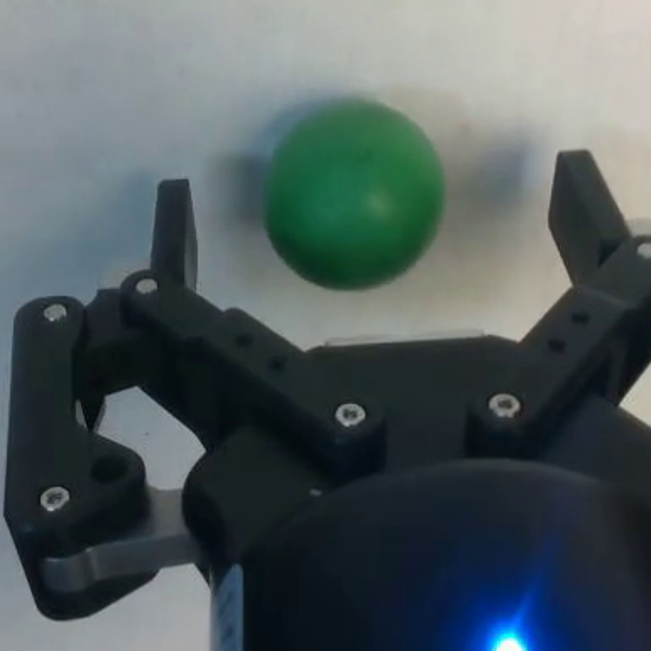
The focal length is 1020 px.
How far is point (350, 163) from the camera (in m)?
0.225
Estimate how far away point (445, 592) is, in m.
0.105
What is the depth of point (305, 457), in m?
0.138
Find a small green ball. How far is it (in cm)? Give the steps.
Position in the image: (355, 195)
Endpoints: (285, 262), (420, 126)
Size in the image = √((420 − 285)² + (262 − 126)²) = 192 px
Actual size ≈ 4.4 cm
Depth = focal length × actual size ÷ size in the image = 1020 × 4.4 ÷ 192 = 23.4 cm
